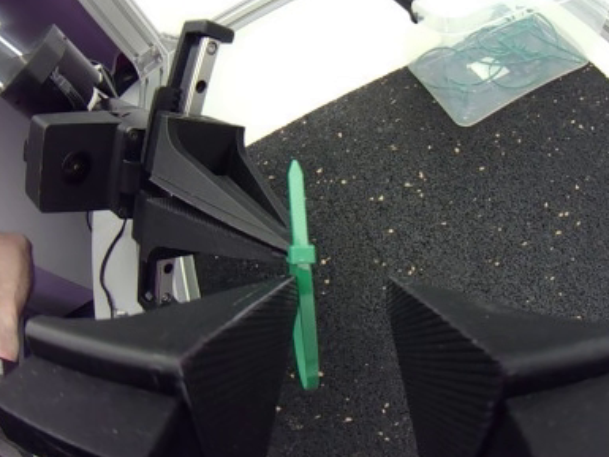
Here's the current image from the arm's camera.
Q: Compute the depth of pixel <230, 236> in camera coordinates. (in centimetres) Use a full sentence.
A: The camera is separated from pixel <230, 236> by 13.8 centimetres.
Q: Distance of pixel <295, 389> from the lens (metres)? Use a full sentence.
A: From the viewpoint of this photo, pixel <295, 389> is 0.336 metres away.
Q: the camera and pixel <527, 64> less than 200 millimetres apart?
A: no
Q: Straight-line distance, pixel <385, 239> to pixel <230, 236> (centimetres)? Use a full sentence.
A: Pixel <385, 239> and pixel <230, 236> are 24.7 centimetres apart.
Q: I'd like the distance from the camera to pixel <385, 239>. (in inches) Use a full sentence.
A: The camera sees pixel <385, 239> at a depth of 14.1 inches.
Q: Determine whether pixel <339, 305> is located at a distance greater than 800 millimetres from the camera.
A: no
